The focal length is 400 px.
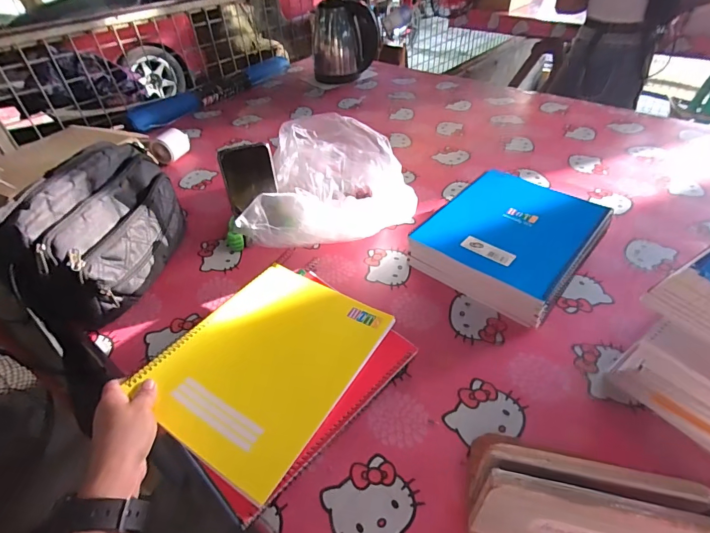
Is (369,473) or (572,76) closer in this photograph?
(369,473)

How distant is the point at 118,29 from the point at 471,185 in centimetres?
100.6

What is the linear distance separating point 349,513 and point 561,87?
5.884ft

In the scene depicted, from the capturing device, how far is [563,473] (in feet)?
0.946

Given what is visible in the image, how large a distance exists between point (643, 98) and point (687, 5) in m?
0.389

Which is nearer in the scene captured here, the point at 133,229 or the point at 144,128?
the point at 133,229

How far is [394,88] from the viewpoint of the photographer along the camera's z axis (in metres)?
1.206

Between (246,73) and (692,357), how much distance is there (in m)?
1.320

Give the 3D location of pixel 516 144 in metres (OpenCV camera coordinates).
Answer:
(0.367, -0.278, 0.903)

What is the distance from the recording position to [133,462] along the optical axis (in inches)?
13.63

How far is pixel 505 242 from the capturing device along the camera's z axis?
561mm

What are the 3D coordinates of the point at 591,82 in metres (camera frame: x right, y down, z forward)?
(0.899, -0.700, 1.509)

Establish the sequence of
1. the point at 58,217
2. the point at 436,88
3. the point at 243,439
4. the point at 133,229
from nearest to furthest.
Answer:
the point at 243,439, the point at 58,217, the point at 133,229, the point at 436,88

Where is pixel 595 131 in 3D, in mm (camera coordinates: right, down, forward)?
(565, -317, 934)

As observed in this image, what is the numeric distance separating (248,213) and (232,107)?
0.690 metres

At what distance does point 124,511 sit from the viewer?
1.036 ft

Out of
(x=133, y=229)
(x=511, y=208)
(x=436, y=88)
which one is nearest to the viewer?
(x=133, y=229)

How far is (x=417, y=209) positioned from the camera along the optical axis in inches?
28.01

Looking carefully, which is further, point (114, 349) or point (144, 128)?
point (144, 128)

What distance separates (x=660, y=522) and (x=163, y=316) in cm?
57.0

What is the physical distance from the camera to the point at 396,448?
0.416m

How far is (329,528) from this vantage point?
366 millimetres

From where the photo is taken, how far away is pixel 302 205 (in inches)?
24.61
